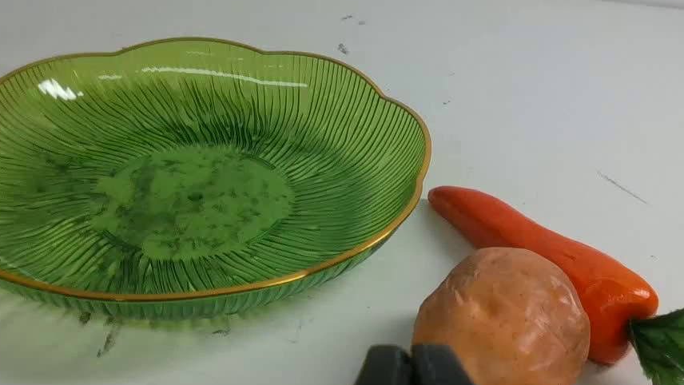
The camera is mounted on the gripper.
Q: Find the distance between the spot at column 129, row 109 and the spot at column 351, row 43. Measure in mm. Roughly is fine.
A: About 215 millimeters apart.
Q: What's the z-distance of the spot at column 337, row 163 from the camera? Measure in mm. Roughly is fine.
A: The camera is 429 millimeters from the spot at column 337, row 163.
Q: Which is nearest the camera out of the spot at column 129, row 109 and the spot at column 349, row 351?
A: That's the spot at column 349, row 351.
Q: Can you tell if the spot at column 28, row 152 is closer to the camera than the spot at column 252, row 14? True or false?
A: true
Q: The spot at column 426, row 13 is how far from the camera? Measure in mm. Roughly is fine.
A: Approximately 669 millimeters.
